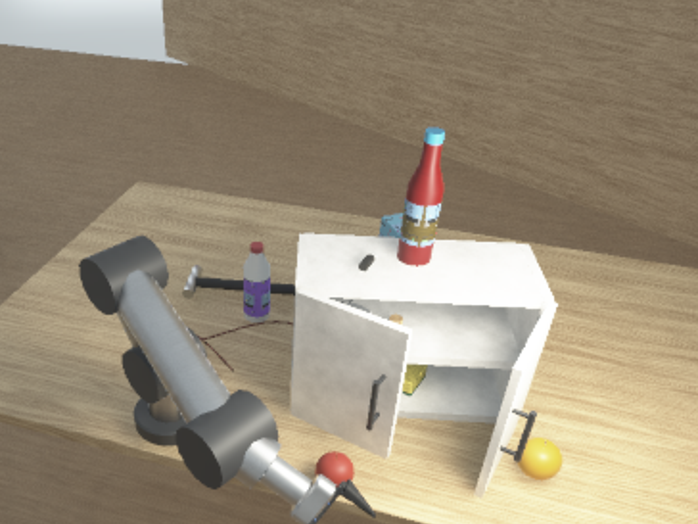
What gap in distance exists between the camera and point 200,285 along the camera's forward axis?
1591 millimetres

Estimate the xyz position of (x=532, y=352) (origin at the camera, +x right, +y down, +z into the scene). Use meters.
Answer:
(0.268, 0.135, 1.026)

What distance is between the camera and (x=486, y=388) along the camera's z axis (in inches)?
53.31

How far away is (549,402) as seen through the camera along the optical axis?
53.67 inches

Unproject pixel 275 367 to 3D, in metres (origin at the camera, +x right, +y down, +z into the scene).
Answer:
(-0.153, 0.219, 1.377)

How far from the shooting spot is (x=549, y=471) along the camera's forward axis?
3.767 feet

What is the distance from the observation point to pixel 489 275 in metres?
1.20

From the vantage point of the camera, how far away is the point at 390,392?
1.11m

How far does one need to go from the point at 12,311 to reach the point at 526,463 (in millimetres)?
1134

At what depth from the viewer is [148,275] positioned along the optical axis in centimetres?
108.9

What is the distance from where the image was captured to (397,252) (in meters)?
1.23

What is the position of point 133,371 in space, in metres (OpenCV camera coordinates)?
(-0.370, 0.186, 1.111)

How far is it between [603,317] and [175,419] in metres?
1.02

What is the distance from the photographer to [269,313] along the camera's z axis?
4.996ft

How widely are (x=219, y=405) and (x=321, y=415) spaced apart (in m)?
0.32
